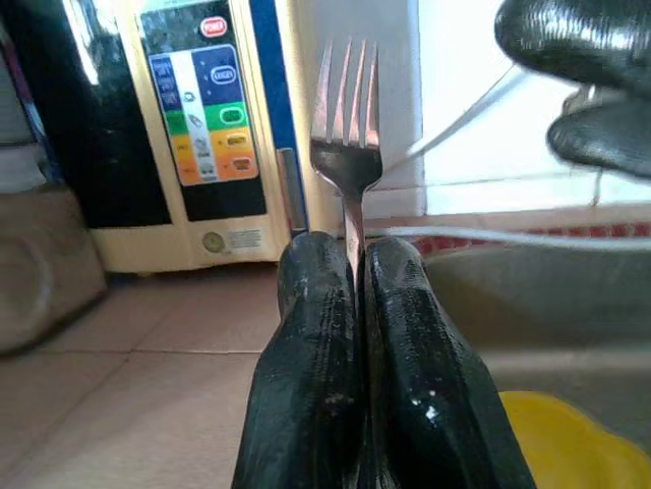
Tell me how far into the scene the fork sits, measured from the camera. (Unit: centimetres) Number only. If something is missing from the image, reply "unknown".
13.1
